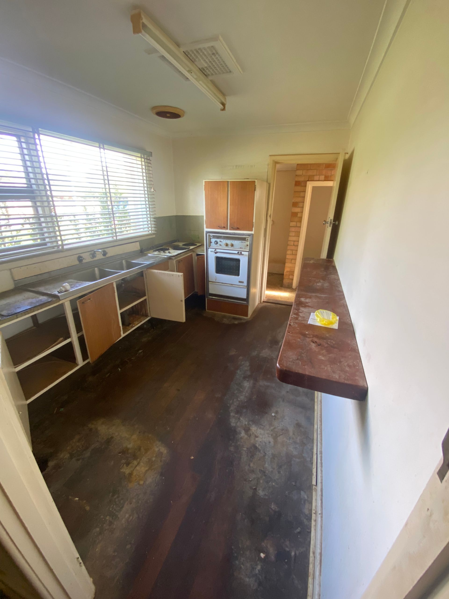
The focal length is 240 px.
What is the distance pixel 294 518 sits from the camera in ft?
4.25

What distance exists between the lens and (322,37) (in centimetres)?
142

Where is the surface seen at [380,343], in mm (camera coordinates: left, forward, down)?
(-503, 765, 142)

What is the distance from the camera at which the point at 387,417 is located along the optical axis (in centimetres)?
62

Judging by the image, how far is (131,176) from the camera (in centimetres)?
310

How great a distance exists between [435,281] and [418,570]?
1.55 feet

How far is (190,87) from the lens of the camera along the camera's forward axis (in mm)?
2059

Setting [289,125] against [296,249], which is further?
[296,249]

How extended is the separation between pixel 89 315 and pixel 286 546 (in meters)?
2.12

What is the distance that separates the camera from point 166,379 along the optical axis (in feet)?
7.41

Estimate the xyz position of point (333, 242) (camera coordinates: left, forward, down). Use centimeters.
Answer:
(-142, 310, -74)

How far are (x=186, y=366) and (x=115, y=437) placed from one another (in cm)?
88

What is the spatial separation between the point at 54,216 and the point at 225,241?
188cm

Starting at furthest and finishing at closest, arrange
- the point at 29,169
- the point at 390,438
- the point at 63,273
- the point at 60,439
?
the point at 63,273 > the point at 29,169 > the point at 60,439 > the point at 390,438

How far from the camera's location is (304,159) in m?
3.08

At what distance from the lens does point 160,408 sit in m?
1.95

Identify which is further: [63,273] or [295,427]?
[63,273]

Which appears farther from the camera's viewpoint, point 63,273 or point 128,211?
point 128,211

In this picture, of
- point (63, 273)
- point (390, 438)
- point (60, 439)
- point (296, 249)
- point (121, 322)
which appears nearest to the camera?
point (390, 438)

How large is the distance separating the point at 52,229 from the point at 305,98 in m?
2.70

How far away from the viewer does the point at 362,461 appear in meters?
0.76

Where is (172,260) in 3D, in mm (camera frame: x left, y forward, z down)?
(707, 3250, -532)

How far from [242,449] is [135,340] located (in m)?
1.80
